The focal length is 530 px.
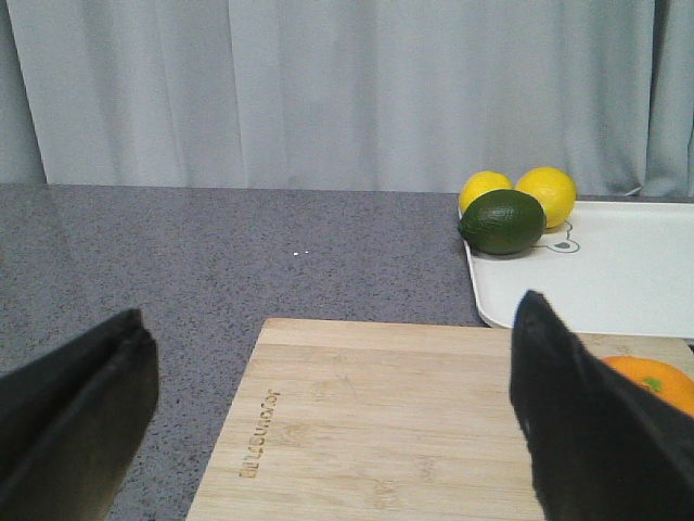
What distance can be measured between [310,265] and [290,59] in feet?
0.901

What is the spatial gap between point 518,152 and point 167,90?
46.4 cm

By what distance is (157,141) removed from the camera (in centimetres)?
72.9

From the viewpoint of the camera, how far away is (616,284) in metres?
0.507

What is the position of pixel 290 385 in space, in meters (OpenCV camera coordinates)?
(-0.040, 0.104, 0.371)

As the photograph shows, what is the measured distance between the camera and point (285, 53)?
661 mm

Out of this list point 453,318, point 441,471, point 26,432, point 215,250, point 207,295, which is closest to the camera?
point 26,432

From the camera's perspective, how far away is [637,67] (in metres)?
0.621

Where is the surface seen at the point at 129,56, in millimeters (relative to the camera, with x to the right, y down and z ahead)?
(-277, -227, 680)

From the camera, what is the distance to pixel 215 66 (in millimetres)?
674

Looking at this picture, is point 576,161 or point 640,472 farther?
point 576,161

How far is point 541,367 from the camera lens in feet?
0.305

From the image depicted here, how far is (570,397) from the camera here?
8.4cm

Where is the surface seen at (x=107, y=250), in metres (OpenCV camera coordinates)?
(-0.266, 0.015, 0.593)

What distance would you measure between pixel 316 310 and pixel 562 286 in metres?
0.234

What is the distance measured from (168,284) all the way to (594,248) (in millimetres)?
445

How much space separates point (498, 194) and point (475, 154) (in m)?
0.171

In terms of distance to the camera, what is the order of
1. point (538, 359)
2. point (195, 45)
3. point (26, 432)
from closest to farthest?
point (26, 432) < point (538, 359) < point (195, 45)

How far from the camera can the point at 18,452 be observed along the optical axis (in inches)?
2.55

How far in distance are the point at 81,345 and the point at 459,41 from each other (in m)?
0.633

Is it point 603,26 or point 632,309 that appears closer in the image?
point 632,309

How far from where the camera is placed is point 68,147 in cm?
74.6

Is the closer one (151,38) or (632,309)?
(632,309)
